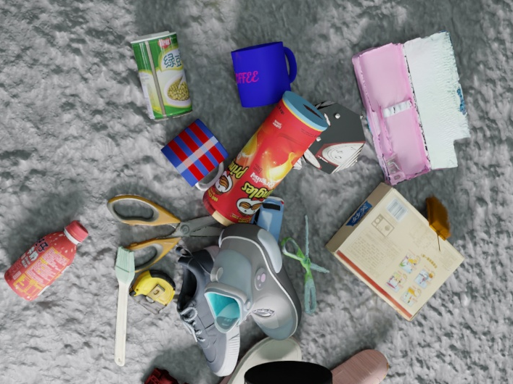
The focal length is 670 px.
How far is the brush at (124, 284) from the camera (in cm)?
108.4
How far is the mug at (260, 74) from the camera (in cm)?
102.5
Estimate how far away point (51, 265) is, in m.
0.992
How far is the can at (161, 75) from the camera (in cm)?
98.6
